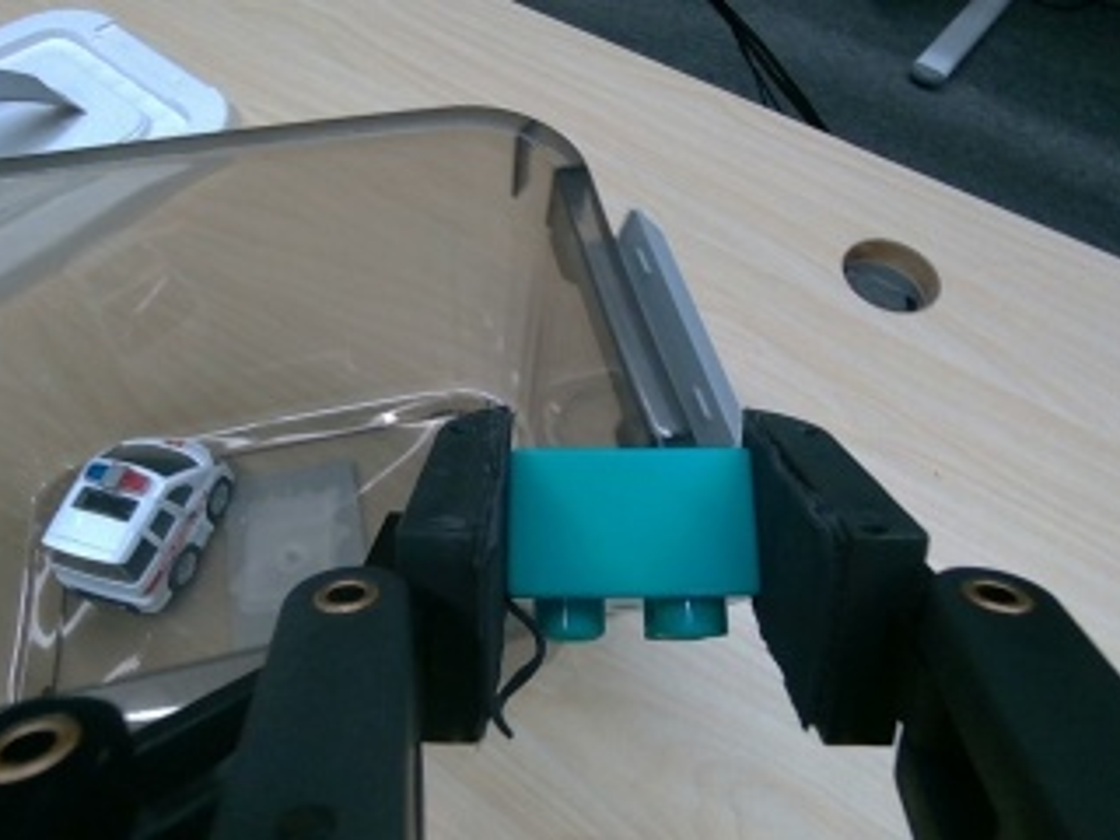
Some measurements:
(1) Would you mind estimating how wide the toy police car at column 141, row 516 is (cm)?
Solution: 4.7 centimeters.
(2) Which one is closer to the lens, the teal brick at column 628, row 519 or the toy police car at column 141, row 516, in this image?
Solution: The teal brick.
